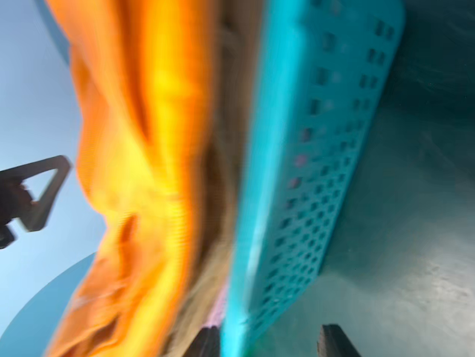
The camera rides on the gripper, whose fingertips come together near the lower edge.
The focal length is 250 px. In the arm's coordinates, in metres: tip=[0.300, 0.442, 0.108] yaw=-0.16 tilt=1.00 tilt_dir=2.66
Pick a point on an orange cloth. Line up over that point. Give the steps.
Orange cloth: pixel (140, 32)
Spot straight below the gripper: (407, 283)
Offset right in the picture ~ -0.018 m
Offset up in the picture ~ 0.098 m
Picture right, in the arm's axes = (cos(yaw), sin(yaw)) = (cos(-0.16), sin(-0.16)) = (0.987, -0.159)
Picture up, in the arm's axes = (-sin(yaw), cos(yaw)) = (0.159, 0.987)
Move = offset right * picture right + offset up * picture up = -0.018 * (0.987, -0.159) + 0.098 * (0.159, 0.987) = (-0.002, 0.100) m
New position = tip + move = (0.300, 0.442) + (-0.002, 0.100) = (0.298, 0.542) m
Distance to move = sqrt((-0.002)**2 + 0.100**2) = 0.100 m
Lined up to begin with (within 0.02 m)? 0.100 >= 0.02, so no
